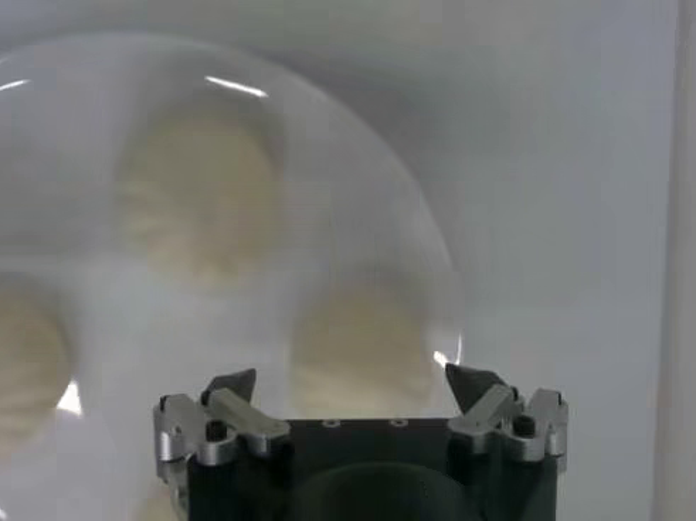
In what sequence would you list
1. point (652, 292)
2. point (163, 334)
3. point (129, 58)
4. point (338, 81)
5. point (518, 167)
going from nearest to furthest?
point (129, 58) → point (163, 334) → point (338, 81) → point (518, 167) → point (652, 292)

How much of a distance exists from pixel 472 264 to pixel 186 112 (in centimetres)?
18.7

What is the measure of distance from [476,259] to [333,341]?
10.5 centimetres

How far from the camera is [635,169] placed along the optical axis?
1.090 ft

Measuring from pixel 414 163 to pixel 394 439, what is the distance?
174 mm

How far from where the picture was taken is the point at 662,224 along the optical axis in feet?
1.126

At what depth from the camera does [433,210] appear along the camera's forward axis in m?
0.285

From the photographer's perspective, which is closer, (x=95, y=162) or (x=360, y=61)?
(x=95, y=162)

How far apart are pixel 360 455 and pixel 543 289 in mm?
215

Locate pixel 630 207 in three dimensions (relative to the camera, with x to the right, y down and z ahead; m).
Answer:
(0.198, -0.037, 0.333)

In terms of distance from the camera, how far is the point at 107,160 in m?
0.221

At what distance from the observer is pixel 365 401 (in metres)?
0.272

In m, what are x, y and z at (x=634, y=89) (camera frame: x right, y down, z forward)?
(0.197, -0.118, 0.328)

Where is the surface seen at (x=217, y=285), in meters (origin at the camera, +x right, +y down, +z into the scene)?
(-0.069, 0.013, 0.244)

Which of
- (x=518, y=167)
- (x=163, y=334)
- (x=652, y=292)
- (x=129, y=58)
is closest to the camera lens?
(x=129, y=58)

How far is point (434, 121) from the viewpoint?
28.3 cm

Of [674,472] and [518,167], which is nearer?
[518,167]

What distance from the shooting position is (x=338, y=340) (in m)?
0.265

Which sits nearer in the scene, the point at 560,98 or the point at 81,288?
the point at 81,288

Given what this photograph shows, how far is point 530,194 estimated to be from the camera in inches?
12.05

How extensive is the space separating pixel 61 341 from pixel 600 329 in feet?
1.101

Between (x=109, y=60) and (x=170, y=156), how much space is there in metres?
0.049

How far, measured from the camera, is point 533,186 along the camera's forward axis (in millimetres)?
307
